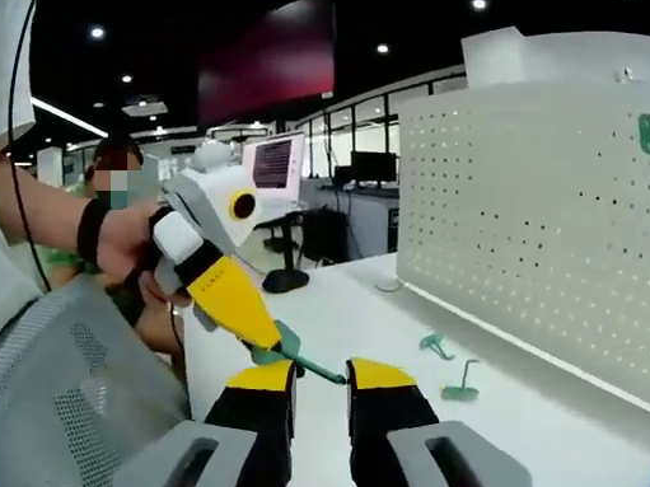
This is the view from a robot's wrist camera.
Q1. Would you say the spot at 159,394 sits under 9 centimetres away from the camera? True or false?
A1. false

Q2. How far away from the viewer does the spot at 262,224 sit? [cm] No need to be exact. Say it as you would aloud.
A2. seventy centimetres

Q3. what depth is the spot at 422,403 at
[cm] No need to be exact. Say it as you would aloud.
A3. seven centimetres

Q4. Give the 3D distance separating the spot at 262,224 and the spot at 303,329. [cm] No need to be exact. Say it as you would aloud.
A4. thirty-seven centimetres

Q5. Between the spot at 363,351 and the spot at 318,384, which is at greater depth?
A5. the spot at 363,351

